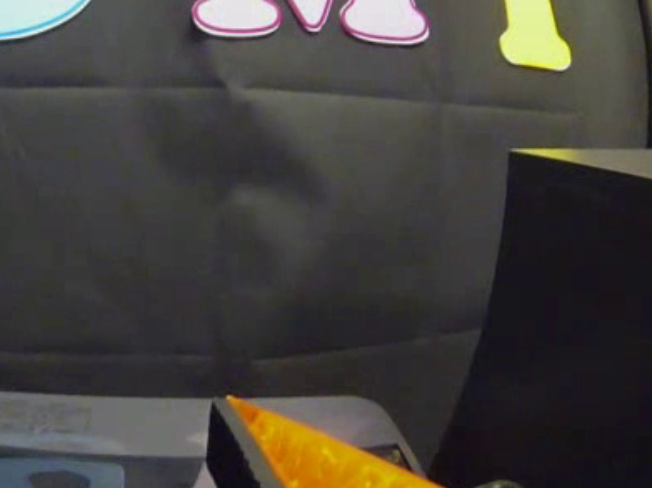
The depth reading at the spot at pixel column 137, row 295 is 65.9 cm.
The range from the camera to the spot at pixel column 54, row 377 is 64.3 cm.
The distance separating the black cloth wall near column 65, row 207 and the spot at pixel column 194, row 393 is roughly 34.6 cm.
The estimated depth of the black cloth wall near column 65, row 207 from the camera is 59.9 cm.
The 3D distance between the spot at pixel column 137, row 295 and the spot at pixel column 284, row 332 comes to 21.2 cm.
